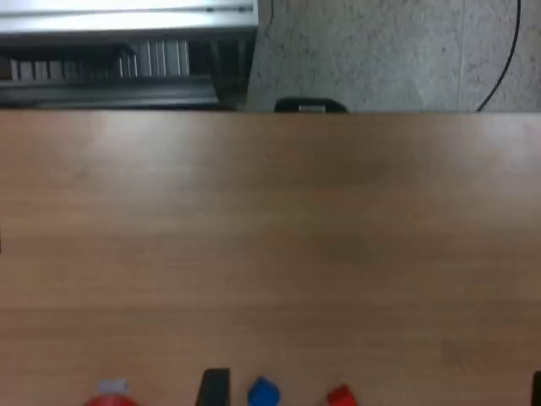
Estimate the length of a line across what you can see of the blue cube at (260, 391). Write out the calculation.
Real size ≈ 3.2 cm
Edge pixels: (248, 391), (278, 391)
Size in the image = 278 - 248 = 30 px
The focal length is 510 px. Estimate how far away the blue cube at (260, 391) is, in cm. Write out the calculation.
Depth = focal length * real size / size in the image = 510 * 3.2 / 30 = 54.4 cm
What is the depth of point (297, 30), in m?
1.258
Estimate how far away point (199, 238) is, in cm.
56.0
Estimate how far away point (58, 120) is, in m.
0.540
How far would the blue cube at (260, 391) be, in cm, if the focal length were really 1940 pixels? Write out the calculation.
Depth = focal length * real size / size in the image = 1940 * 3.2 / 30 = 206.9 cm
